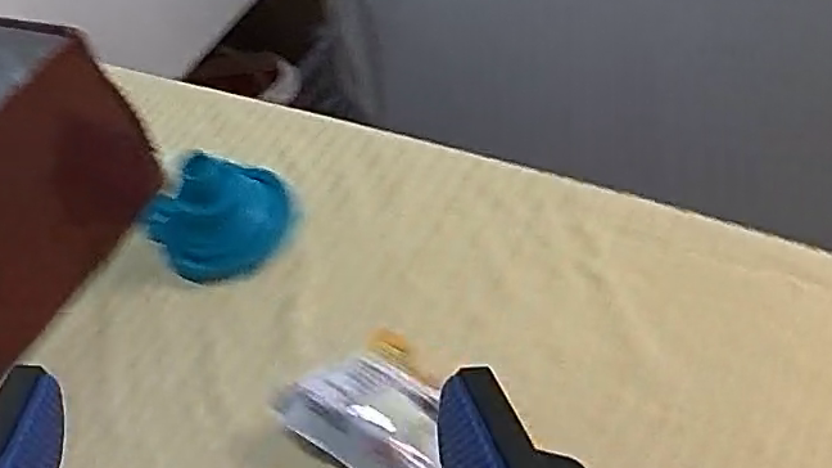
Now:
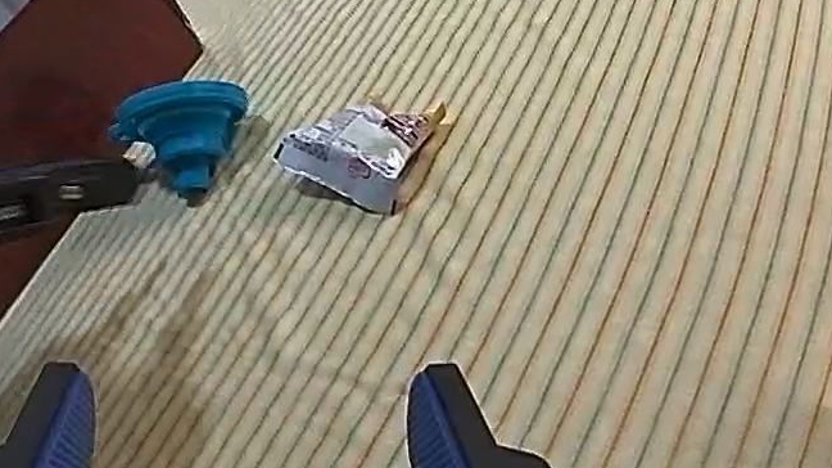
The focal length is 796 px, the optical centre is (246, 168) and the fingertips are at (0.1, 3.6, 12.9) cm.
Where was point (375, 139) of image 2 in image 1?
[408, 422]
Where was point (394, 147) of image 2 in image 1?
[428, 431]
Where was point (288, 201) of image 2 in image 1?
[281, 454]
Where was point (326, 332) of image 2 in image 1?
out of view
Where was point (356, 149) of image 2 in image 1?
[384, 432]
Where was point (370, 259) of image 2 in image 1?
out of view
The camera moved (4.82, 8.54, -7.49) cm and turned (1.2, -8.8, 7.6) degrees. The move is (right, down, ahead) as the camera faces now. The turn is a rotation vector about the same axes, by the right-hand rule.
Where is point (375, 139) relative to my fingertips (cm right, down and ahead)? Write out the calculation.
Match in image 1: (408, 422)
Lens distortion: small
With the camera's turn undone = (408, 422) rotated by (-1.2, 8.8, -7.6) degrees = (578, 420)
Shift in y = 420 - 139 = 281 px
Pixels from centre = 420 - 168 = 252 px
Depth = (focal length * move down - pixels from centre * move ahead) / shift = (796 * 8.54 - 252 * (-7.49)) / 281 = (6797.84 - (-1887.48)) / 281 = 8685.32 / 281 = 30.9 cm
Right of the camera = (x - centre x) * depth / focal length = (375 - 246) * 30.9 / 796 = 5.0 cm
Down from the camera = (y - centre y) * depth / focal length = (139 - 168) * 30.9 / 796 = -1.1 cm
Offset = (right, down, depth) - fingertips = (5.0, -1.1, 30.9) - (0.1, 3.6, 12.9) = (4.9, -4.7, 18.0) cm
Between the fingers? no
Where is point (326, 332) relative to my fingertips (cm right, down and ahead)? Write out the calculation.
Match in image 1: out of view, so can't triangulate
Estimated depth ~ 27.4 cm
Right of the camera = (x - centre x) * depth / focal length = (326 - 246) * 27.4 / 796 = 2.8 cm
Down from the camera = (y - centre y) * depth / focal length = (332 - 168) * 27.4 / 796 = 5.6 cm
Offset = (right, down, depth) - fingertips = (2.8, 5.6, 27.4) - (0.1, 3.6, 12.9) = (2.7, 2.0, 14.5) cm
Between the fingers? no
